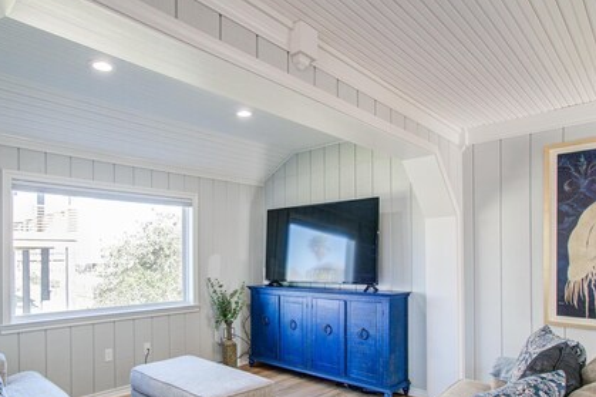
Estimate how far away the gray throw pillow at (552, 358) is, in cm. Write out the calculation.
Endpoints: (519, 352), (585, 365)
Real size ≈ 27.2 cm
Size in the image = √((585 - 519)² + (365 - 352)²) = 67 px
Focal length ≈ 410 px
Distance = focal length · real size / size in the image = 410 · 27.2 / 67 = 166.4 cm
